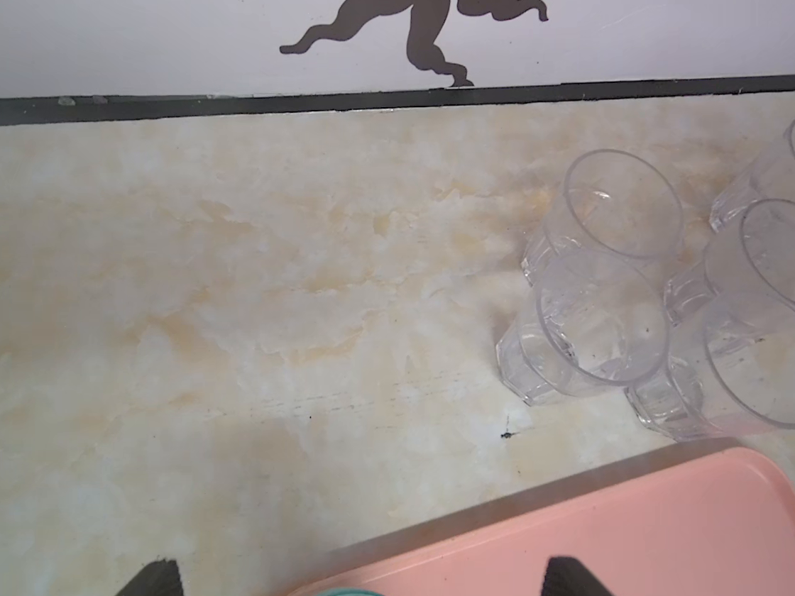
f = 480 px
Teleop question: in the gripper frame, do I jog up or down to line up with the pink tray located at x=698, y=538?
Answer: down
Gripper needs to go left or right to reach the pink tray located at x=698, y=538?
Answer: right
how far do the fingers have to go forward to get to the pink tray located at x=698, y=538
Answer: roughly 16.5 cm
